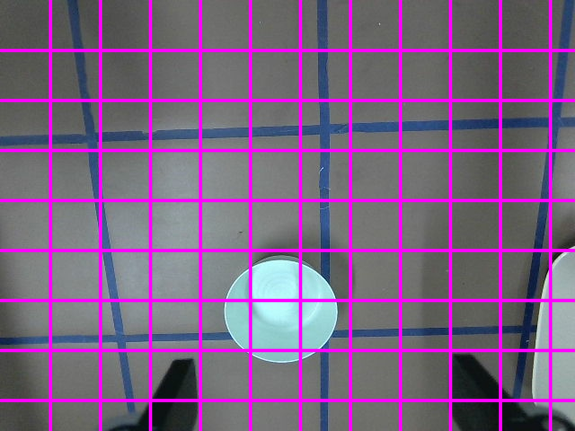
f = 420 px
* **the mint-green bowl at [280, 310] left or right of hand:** left
